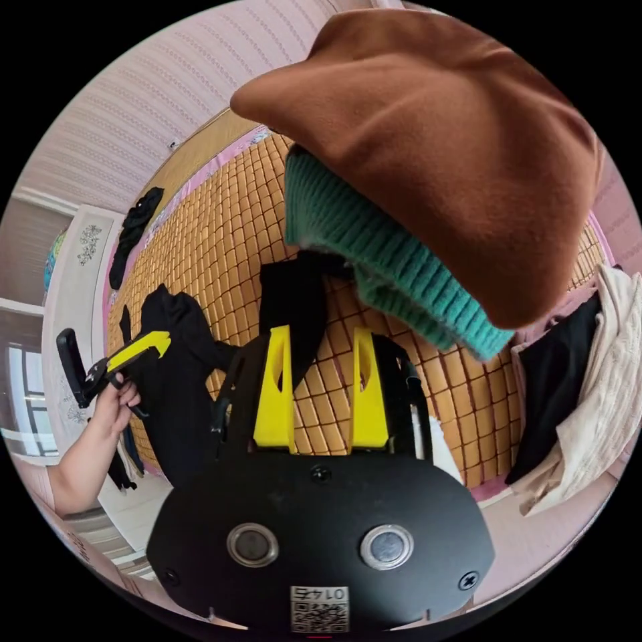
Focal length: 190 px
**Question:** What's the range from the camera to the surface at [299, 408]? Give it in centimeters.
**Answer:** Depth: 27.5 cm.

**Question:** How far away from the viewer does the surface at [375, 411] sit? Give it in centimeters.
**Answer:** That's 6.7 cm.

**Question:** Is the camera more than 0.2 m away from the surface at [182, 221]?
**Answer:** Yes.

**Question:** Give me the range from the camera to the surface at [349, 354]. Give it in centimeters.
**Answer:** About 26.4 cm from the camera.

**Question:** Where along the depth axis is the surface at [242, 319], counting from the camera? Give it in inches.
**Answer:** Looks like 12.8 in.

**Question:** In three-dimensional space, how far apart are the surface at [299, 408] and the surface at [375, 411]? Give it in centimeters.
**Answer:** Roughly 23.5 cm in a straight line.

